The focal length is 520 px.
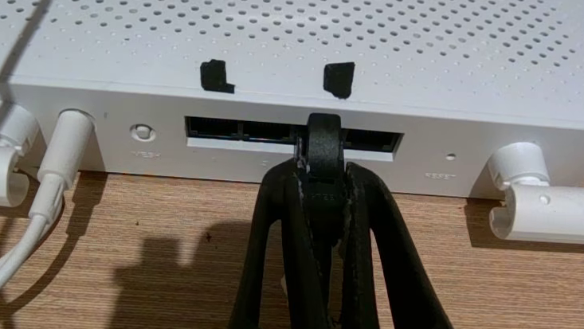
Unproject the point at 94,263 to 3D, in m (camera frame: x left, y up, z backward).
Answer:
(0.059, -0.030, -0.150)

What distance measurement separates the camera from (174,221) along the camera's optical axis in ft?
0.53

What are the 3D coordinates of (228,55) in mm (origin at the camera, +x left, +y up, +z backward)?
(18, 30, -145)

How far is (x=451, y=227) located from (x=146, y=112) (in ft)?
0.34

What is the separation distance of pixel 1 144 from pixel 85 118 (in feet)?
0.07

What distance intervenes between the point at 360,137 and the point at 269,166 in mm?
29

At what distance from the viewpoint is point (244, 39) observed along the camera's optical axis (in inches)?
5.86

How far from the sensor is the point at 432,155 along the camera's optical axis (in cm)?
15.5

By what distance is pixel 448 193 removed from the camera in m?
0.17

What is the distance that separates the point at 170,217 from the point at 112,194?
2.1 cm

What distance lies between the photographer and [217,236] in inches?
6.27

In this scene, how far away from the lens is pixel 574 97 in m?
0.15

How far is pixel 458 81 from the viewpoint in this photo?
0.15 meters

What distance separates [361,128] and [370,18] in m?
0.04

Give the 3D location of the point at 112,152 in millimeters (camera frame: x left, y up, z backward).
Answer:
(56, 4, -158)

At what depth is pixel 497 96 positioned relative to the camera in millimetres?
146

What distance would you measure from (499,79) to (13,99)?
136 millimetres

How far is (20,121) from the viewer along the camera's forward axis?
139 mm
